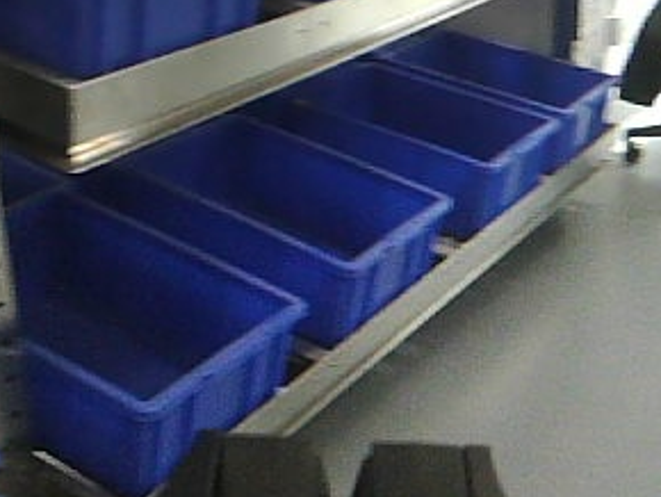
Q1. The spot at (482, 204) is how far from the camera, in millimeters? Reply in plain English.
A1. From where the picture was taken, the spot at (482, 204) is about 2152 millimeters away.

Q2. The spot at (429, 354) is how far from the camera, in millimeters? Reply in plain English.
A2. From where the picture was taken, the spot at (429, 354) is about 2265 millimeters away.

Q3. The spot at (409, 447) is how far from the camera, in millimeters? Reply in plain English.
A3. From where the picture was taken, the spot at (409, 447) is about 115 millimeters away.

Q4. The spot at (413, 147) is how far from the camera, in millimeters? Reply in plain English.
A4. From where the picture was taken, the spot at (413, 147) is about 2187 millimeters away.

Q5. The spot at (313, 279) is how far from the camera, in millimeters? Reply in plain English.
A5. From where the picture was taken, the spot at (313, 279) is about 1718 millimeters away.

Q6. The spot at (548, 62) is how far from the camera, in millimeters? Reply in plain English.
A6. From where the picture was taken, the spot at (548, 62) is about 2702 millimeters away.

